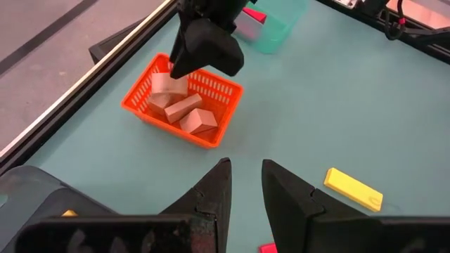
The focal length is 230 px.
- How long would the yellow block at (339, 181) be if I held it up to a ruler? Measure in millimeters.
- About 94 mm.
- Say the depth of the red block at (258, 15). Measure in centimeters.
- About 46.4 cm.
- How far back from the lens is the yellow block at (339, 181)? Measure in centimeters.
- About 36.0 cm.
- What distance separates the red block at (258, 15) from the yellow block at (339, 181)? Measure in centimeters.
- About 35.3 cm.
